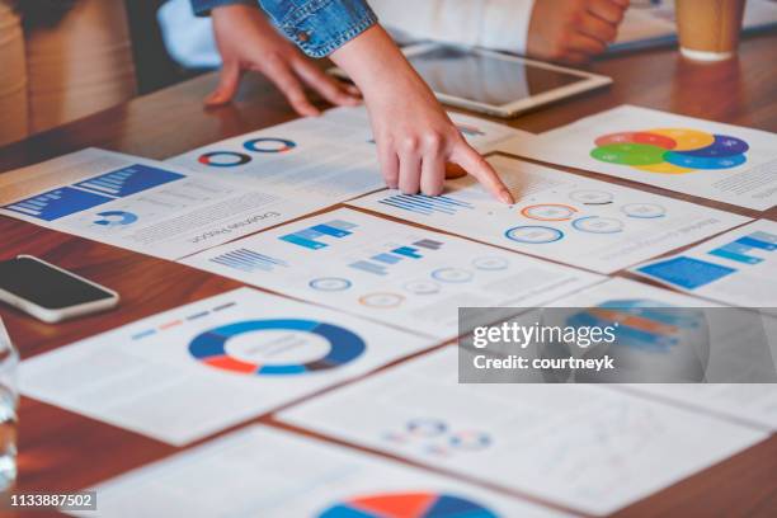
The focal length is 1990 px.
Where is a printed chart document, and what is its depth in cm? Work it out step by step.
Location: (390, 269)
Edges: (188, 258), (599, 281)
Size in the image = sqrt((599 - 188)^2 + (281 - 258)^2) = 412 px
Physical size: about 33.5 cm
Distance from the camera = focal length * physical size / size in the image = 1990 * 33.5 / 412 = 161.8 cm
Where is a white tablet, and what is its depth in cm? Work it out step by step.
Location: (494, 79)
Edges: (334, 71), (608, 84)
Size in the image = sqrt((608 - 334)^2 + (84 - 71)^2) = 274 px
Physical size: about 29.2 cm
Distance from the camera = focal length * physical size / size in the image = 1990 * 29.2 / 274 = 212.1 cm
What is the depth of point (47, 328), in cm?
153.6
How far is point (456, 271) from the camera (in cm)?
161.5
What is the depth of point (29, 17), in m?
2.47
